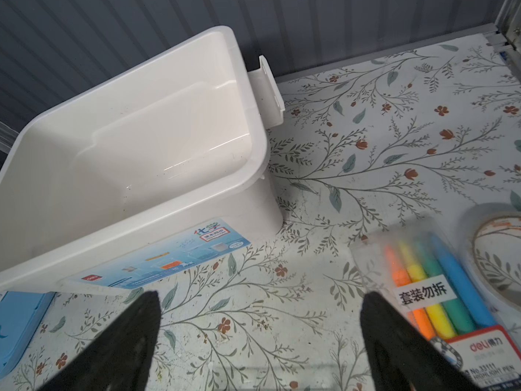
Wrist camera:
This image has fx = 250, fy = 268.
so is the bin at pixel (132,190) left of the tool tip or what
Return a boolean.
true
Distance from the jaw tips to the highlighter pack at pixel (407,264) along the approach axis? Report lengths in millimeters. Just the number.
121
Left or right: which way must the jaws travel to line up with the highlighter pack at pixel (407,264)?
right
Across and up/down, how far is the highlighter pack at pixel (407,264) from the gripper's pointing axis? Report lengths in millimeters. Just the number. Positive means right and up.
154, -114
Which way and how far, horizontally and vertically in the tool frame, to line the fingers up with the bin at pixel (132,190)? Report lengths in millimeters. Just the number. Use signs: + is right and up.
-233, -160
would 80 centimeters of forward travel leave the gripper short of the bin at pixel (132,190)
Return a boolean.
false
